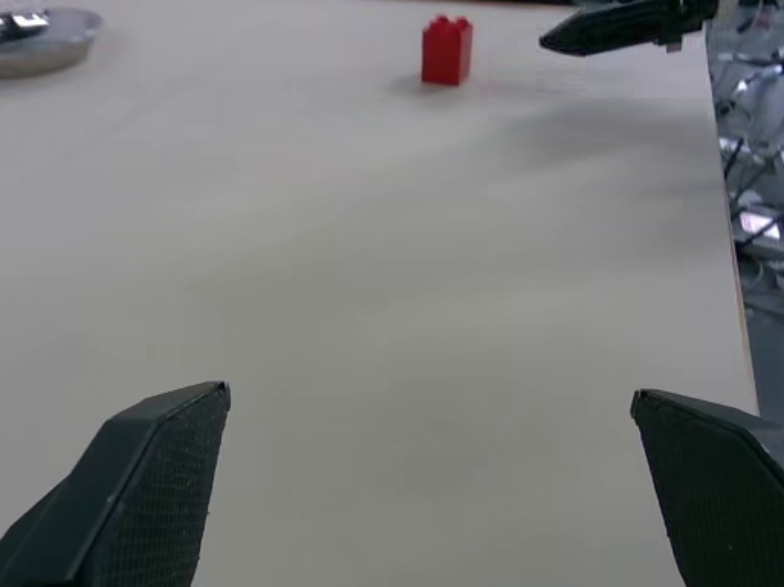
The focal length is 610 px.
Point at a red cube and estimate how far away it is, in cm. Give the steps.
Location: (447, 51)
Endpoints: (423, 49), (472, 52)
Size in pixels = √((472 − 423)² + (52 − 49)²) = 49 px
Physical size ≈ 4.0 cm
Depth = focal length × physical size ÷ size in pixels = 610 × 4.0 ÷ 49 = 49.8 cm
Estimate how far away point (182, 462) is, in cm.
7.8
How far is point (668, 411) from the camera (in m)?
0.09
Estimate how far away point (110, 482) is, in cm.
6.5
